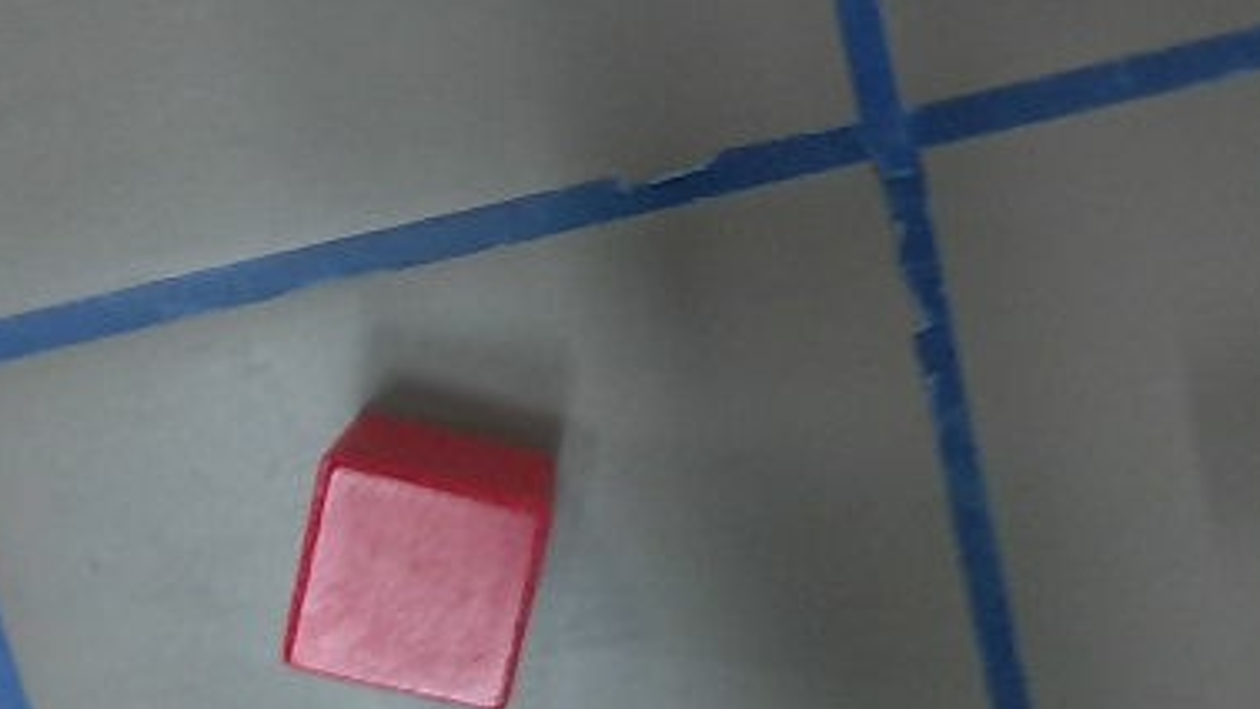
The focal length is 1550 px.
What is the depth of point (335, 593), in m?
0.285
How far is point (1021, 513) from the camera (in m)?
0.311
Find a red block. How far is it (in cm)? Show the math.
Location: (419, 566)
Opposite edges: (310, 521), (542, 570)
Size in the image = √((542 − 310)² + (570 − 521)²) = 237 px
Real size ≈ 4.3 cm
Distance = focal length × real size / size in the image = 1550 × 4.3 / 237 = 28.1 cm
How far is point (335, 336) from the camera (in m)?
0.302
